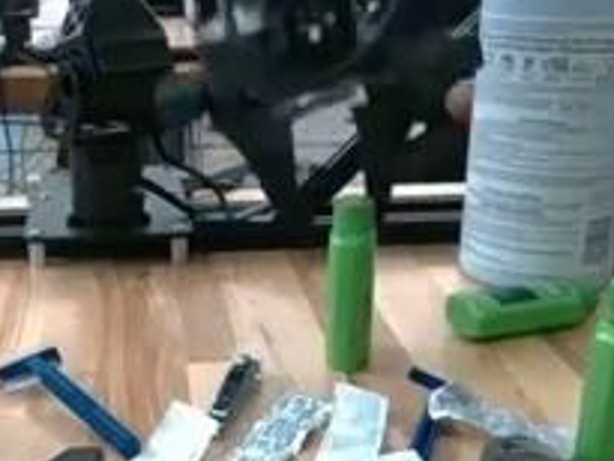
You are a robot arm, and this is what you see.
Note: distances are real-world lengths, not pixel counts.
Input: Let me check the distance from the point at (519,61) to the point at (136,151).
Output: 0.280 m
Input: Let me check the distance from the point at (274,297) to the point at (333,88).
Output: 0.171 m
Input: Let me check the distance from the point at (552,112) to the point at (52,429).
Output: 0.386 m
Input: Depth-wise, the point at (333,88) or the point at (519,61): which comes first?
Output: the point at (333,88)
